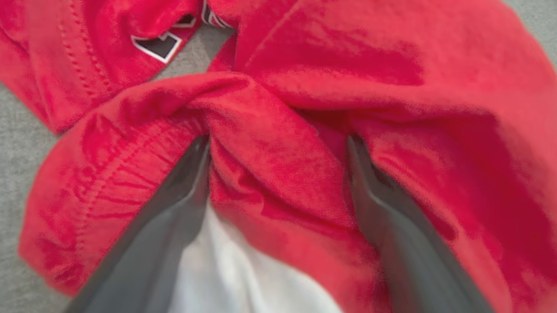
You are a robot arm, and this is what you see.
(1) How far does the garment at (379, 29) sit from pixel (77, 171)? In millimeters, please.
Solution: approx. 83 millimeters
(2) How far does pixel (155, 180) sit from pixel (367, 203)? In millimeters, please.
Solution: approx. 57 millimeters
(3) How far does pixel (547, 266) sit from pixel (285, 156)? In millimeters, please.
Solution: approx. 66 millimeters
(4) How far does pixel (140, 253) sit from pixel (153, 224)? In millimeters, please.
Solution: approx. 6 millimeters
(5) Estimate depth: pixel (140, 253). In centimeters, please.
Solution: approx. 6.8 centimeters
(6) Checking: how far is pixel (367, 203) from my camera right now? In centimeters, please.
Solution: approx. 8.1 centimeters
